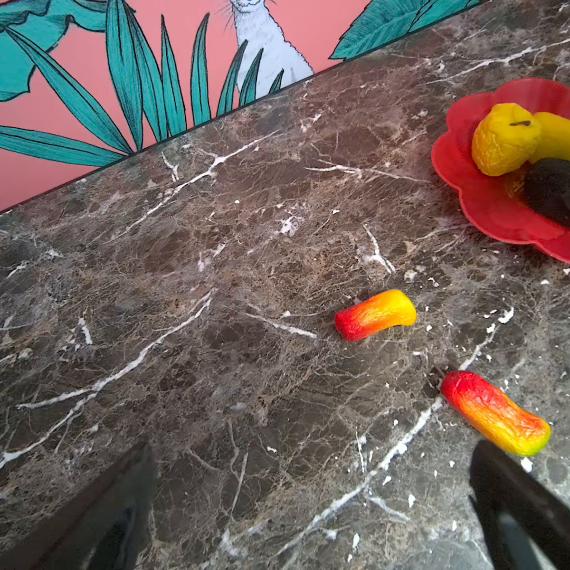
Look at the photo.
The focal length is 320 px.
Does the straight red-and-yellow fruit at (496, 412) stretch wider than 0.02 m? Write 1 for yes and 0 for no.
1
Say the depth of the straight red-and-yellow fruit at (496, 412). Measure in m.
About 0.263 m
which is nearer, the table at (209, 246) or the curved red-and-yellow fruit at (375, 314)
The curved red-and-yellow fruit
